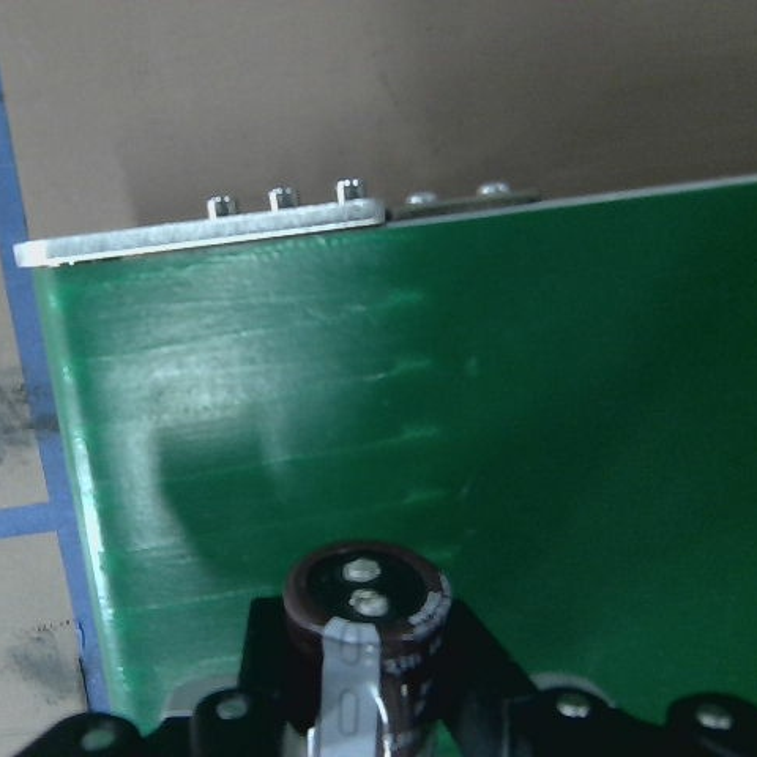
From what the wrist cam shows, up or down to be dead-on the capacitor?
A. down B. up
B

